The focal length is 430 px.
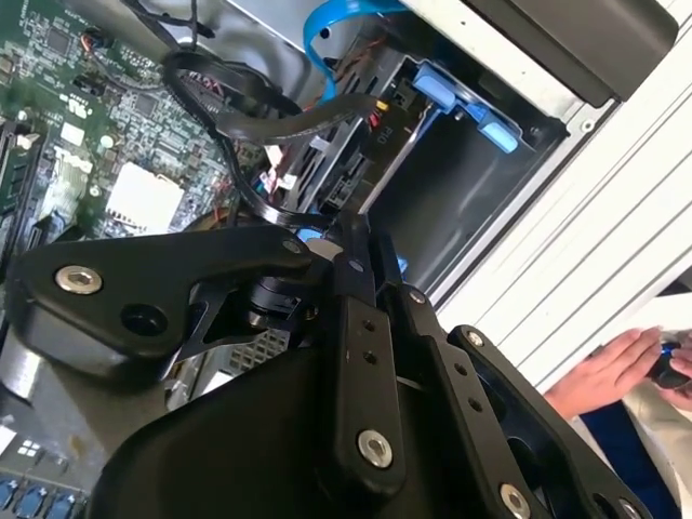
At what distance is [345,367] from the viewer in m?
0.079

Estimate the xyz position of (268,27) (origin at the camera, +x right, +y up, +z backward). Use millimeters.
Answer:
(-36, 108, -200)

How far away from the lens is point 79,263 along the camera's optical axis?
0.074m

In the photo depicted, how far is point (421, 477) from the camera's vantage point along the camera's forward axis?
73 mm

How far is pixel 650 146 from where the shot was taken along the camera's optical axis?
33.7cm

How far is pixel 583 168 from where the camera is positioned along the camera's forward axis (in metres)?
0.345

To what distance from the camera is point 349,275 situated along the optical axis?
11.7 cm

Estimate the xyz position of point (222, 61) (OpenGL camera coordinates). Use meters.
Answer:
(-0.080, 0.129, -0.279)

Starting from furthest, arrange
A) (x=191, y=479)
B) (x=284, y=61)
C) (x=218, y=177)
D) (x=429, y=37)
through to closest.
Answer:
1. (x=218, y=177)
2. (x=284, y=61)
3. (x=429, y=37)
4. (x=191, y=479)

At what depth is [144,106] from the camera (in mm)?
290

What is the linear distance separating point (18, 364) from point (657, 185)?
0.431 m

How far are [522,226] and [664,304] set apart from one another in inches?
11.92

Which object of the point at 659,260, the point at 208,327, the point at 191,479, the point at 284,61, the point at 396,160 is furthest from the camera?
the point at 659,260

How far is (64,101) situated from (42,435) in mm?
292

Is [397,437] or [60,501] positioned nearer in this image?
[397,437]

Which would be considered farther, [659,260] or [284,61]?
[659,260]

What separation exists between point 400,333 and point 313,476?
0.184 feet

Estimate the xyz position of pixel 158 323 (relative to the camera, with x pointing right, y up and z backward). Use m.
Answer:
(-0.032, -0.011, -0.073)

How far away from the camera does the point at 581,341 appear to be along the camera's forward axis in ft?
1.449

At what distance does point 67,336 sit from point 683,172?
17.20 inches

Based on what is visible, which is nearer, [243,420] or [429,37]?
[243,420]

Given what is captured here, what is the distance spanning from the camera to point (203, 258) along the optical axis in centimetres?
9.2

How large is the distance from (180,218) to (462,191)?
0.214 m
